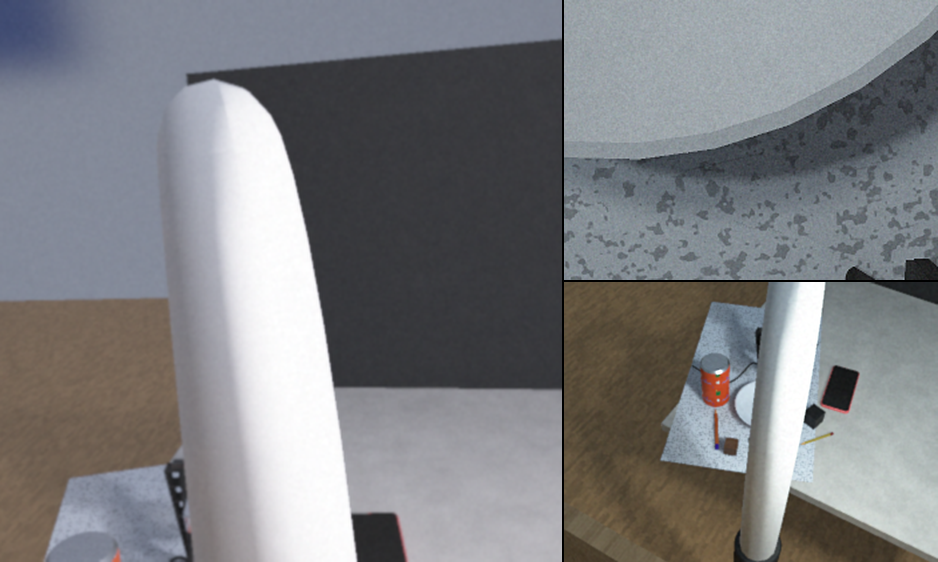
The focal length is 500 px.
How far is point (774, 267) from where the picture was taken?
13.0cm

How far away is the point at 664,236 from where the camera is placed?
125 millimetres

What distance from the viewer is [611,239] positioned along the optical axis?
0.407 feet

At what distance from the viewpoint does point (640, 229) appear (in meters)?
0.124
